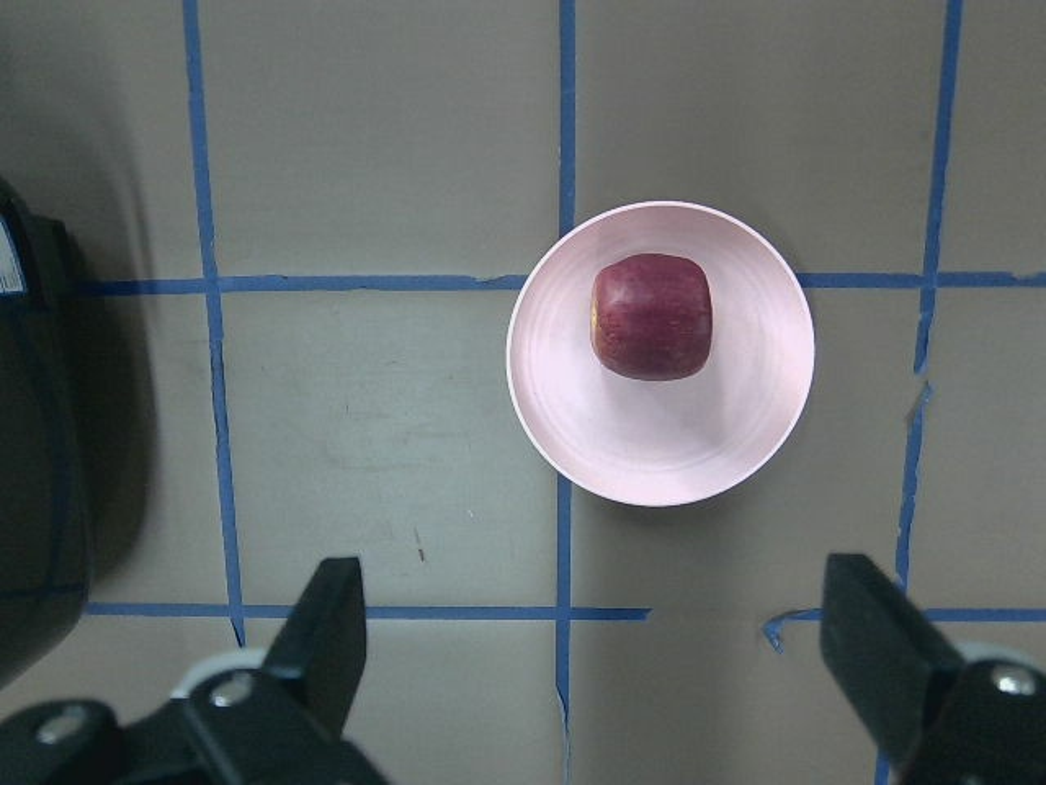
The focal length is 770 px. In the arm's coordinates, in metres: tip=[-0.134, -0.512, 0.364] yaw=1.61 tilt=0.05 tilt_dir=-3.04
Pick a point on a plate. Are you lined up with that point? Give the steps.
Plate: pixel (641, 442)
Spot straight below the gripper: (567, 364)
Offset right in the image ≈ 0.049 m
Offset up in the image ≈ -0.054 m
Image right, in the arm's axes = (cos(yaw), sin(yaw)) = (cos(1.61), sin(1.61)) = (-0.039, 0.999)
Image up, in the arm's axes = (-sin(yaw), cos(yaw)) = (-0.999, -0.039)
Move = offset right × image right + offset up × image up = 0.049 × (-0.039, 0.999) + (-0.054) × (-0.999, -0.039) = (0.052, 0.051) m
Goal = tip + move = (-0.134, -0.512) + (0.052, 0.051) = (-0.082, -0.461) m
Length of the move = √(0.052² + 0.051²) = 0.073 m
Lined up (within 0.02 m)? 0.073 ≥ 0.02, so no
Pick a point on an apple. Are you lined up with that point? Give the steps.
Apple: pixel (651, 301)
Spot straight below the gripper: (567, 364)
Offset right in the image ≈ 0.047 m
Offset up in the image ≈ 0.044 m
Image right, in the arm's axes = (cos(yaw), sin(yaw)) = (cos(1.61), sin(1.61)) = (-0.039, 0.999)
Image up, in the arm's axes = (-sin(yaw), cos(yaw)) = (-0.999, -0.039)
Move = offset right × image right + offset up × image up = 0.047 × (-0.039, 0.999) + 0.044 × (-0.999, -0.039) = (-0.046, 0.045) m
Goal = tip + move = (-0.134, -0.512) + (-0.046, 0.045) = (-0.180, -0.467) m
Length of the move = √((-0.046)² + 0.045²) = 0.064 m
Lined up (within 0.02 m)? 0.064 ≥ 0.02, so no
